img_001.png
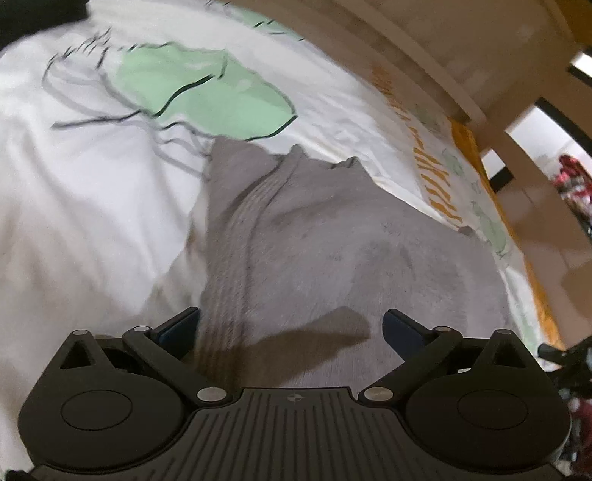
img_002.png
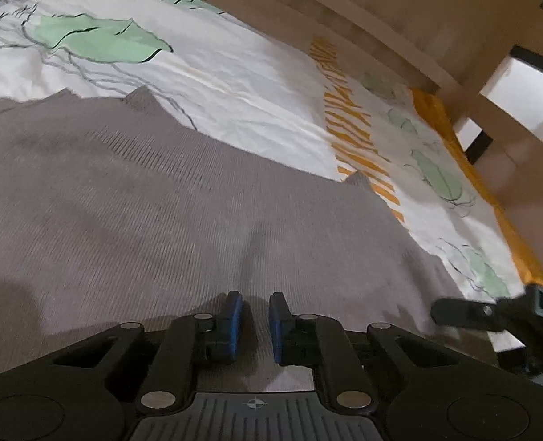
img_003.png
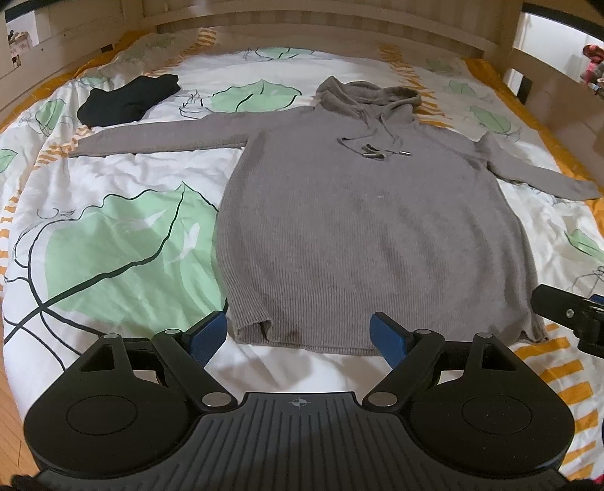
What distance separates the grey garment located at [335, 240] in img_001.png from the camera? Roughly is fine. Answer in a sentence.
The photo places the grey garment located at [335, 240] in img_001.png at a depth of 17 cm.

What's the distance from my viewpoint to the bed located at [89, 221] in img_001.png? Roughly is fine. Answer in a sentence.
From where the picture was taken, the bed located at [89, 221] in img_001.png is about 11 cm away.

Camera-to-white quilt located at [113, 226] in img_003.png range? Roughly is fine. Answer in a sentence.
The range from the camera to the white quilt located at [113, 226] in img_003.png is 24 cm.

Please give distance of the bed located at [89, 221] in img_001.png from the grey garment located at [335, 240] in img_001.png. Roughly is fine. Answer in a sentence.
In the real scene, the bed located at [89, 221] in img_001.png and the grey garment located at [335, 240] in img_001.png are separated by 14 cm, point to point.

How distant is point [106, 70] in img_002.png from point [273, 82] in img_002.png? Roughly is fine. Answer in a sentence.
Point [273, 82] in img_002.png and point [106, 70] in img_002.png sit about 29 cm from each other.

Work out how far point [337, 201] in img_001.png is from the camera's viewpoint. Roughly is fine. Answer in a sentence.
Point [337, 201] in img_001.png has a depth from the camera of 19 cm.

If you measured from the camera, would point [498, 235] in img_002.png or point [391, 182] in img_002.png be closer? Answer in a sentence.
Checking point [498, 235] in img_002.png against point [391, 182] in img_002.png, the one with less depth is point [391, 182] in img_002.png.

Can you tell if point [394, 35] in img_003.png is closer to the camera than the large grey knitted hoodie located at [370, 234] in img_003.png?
no

